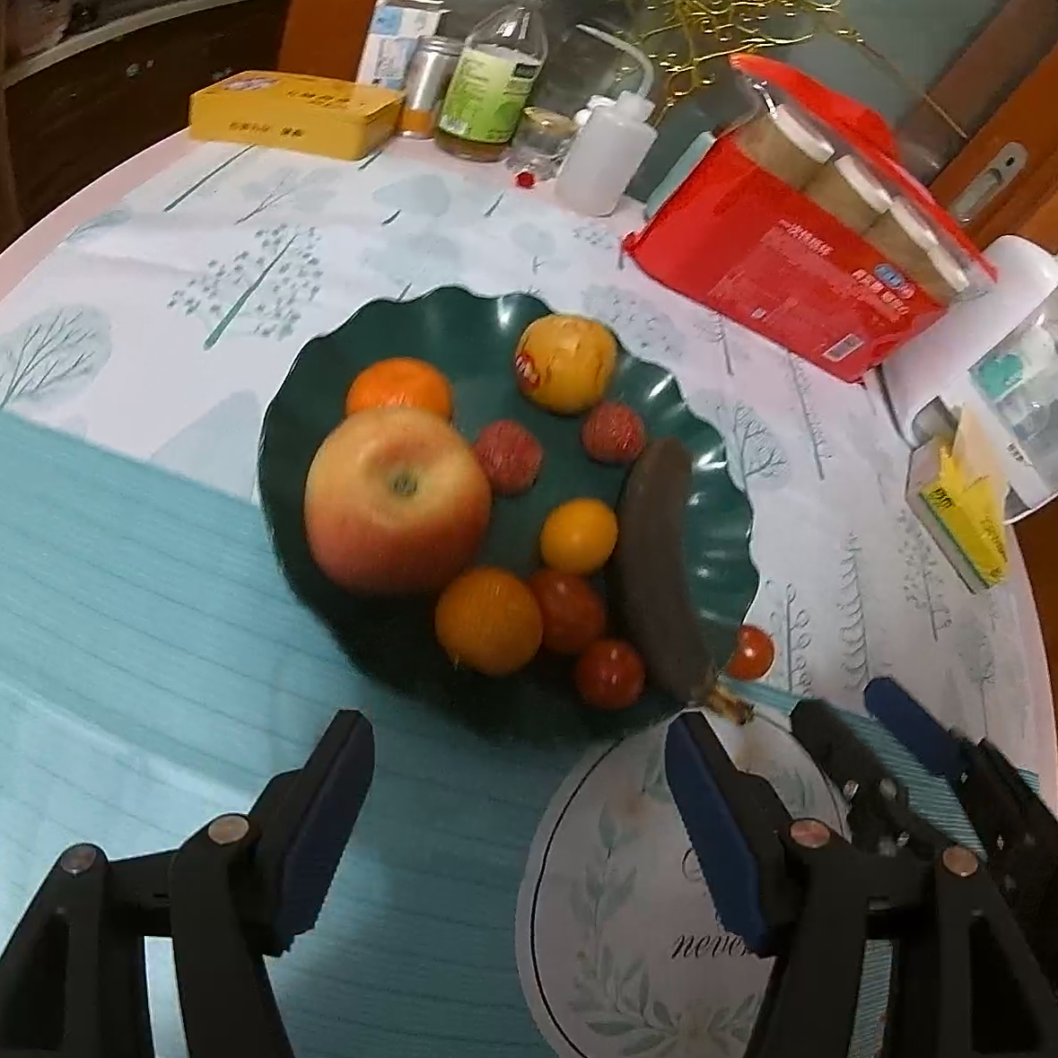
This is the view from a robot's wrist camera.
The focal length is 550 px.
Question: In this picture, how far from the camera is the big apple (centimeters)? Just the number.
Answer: 17.5

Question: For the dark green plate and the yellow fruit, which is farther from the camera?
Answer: dark green plate

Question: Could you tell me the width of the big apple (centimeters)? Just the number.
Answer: 6.5

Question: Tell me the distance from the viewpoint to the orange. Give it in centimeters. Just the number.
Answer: 21.7

